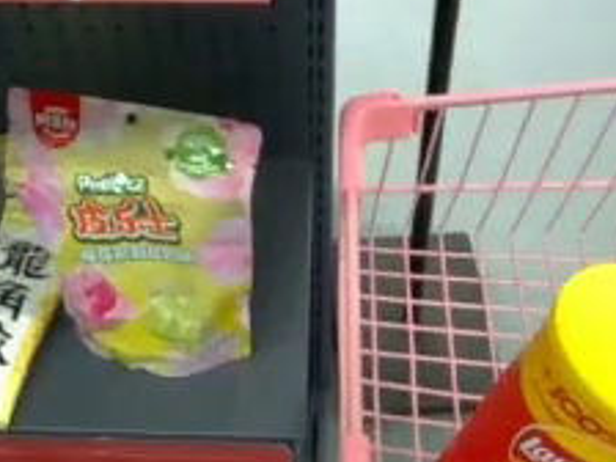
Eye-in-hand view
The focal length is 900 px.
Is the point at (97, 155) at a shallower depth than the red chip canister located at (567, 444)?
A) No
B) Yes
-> A
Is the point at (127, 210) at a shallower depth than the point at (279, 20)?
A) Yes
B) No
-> A
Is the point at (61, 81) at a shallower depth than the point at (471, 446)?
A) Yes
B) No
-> B
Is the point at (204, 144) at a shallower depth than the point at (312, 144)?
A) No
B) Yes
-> B
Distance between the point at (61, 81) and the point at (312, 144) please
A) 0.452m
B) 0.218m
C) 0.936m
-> B
